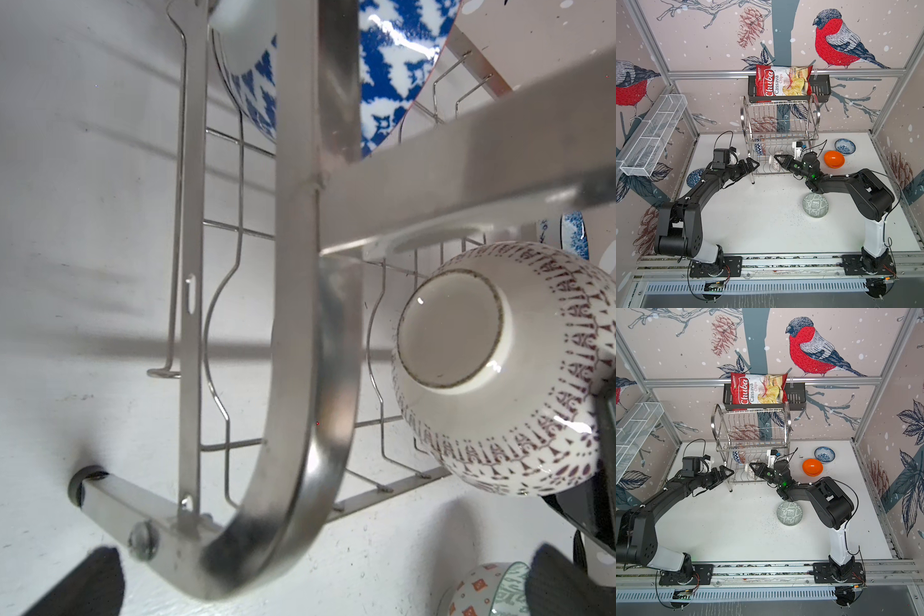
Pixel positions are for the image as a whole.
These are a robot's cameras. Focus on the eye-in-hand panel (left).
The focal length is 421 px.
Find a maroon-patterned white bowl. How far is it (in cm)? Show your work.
Pixel: (516, 367)
Edges: (451, 473), (575, 256)
Apparent size = √((575 − 451)² + (473 − 256)²) = 250 px
True size ≈ 9.8 cm
Depth = focal length × true size / apparent size = 421 × 9.8 / 250 = 16.5 cm
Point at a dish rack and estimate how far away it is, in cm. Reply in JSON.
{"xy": [309, 379], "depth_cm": 6.9}
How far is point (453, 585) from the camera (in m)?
0.381
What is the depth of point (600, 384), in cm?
15.1
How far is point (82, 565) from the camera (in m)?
0.084
